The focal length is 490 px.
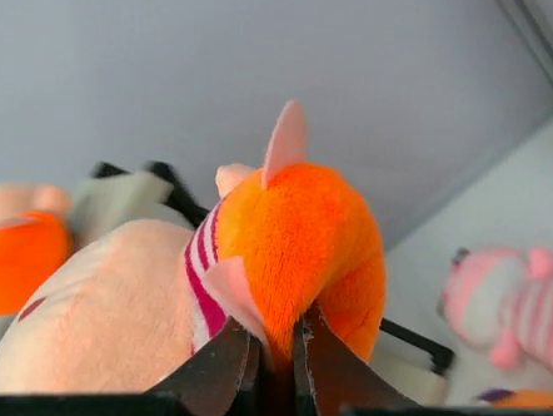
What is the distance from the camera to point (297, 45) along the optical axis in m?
0.632

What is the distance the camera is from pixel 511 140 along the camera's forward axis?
2.390 ft

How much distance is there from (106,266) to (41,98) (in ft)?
1.771

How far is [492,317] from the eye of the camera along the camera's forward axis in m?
0.508

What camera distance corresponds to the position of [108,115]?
2.148ft

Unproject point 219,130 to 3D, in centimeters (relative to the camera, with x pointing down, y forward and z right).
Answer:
(-10.5, 68.3, -7.8)

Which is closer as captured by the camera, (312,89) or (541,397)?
(541,397)

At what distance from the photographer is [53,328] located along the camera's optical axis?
157mm

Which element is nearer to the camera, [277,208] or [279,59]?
[277,208]

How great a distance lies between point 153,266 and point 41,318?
0.130 ft

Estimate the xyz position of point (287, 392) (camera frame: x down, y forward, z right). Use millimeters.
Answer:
(37, 96, 2)

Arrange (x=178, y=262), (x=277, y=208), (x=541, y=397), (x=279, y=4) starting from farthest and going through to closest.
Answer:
1. (x=279, y=4)
2. (x=541, y=397)
3. (x=178, y=262)
4. (x=277, y=208)

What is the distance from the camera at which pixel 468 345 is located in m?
0.579

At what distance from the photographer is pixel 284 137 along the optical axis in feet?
0.451

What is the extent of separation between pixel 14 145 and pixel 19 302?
349 millimetres

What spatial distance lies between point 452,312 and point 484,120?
1.052ft

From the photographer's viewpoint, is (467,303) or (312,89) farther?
(312,89)

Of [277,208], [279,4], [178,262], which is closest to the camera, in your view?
[277,208]

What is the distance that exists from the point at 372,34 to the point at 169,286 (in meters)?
0.552

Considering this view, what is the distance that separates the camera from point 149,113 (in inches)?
25.94

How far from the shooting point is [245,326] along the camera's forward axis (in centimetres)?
10.7

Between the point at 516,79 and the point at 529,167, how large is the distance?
0.127 metres

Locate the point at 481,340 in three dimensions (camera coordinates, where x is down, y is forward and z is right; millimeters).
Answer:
(144, 519, 223)
